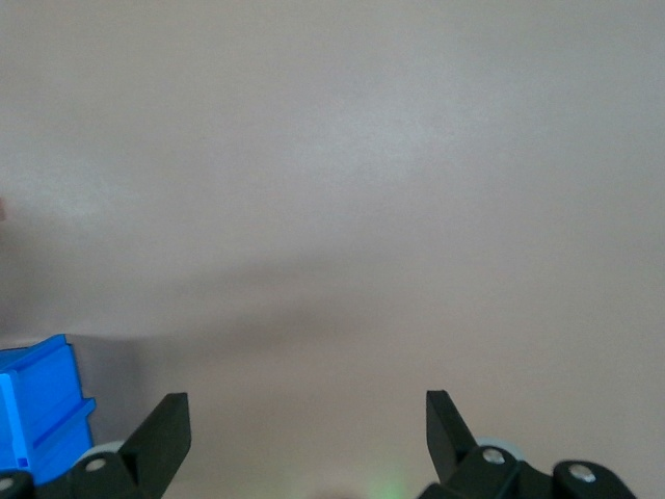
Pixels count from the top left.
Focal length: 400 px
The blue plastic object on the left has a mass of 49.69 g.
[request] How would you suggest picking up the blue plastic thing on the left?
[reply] Gently, by its rim
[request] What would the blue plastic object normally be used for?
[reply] Holding small items
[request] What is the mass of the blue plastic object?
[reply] Its mass is 49.69 g.
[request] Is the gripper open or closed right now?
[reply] The gripper is open.
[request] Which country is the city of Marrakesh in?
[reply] Morocco
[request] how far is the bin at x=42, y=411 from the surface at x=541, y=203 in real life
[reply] 79.7 centimeters
